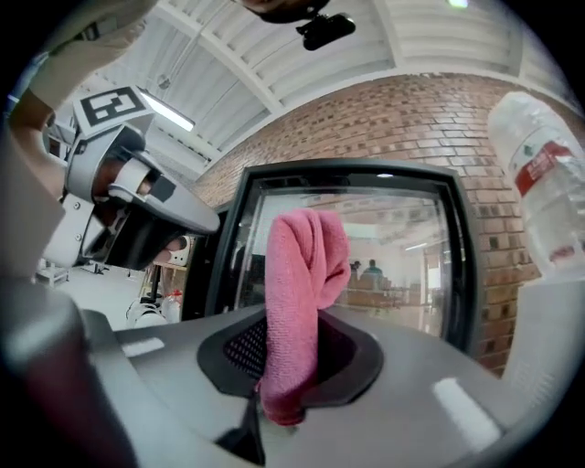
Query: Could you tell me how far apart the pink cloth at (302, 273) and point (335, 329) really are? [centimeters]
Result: 3.8cm
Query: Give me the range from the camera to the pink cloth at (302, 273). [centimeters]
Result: 8.4cm
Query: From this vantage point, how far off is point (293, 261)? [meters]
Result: 0.085m
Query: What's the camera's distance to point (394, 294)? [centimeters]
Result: 14.9cm
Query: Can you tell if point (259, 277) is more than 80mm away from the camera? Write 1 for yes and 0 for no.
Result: 1
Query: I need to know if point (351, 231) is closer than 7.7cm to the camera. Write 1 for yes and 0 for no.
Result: 0
